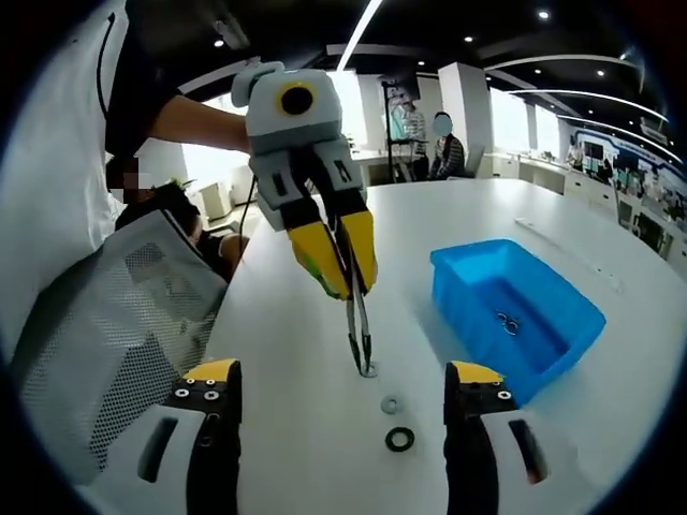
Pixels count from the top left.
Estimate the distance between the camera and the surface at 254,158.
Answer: 0.158 m from the camera.
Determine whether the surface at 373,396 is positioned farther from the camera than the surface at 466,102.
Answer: no
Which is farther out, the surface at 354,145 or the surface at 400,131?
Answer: The surface at 354,145 sits farther back.
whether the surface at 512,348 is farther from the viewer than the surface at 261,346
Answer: no
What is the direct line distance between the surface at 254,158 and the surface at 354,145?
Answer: My estimate is 3.242 m.
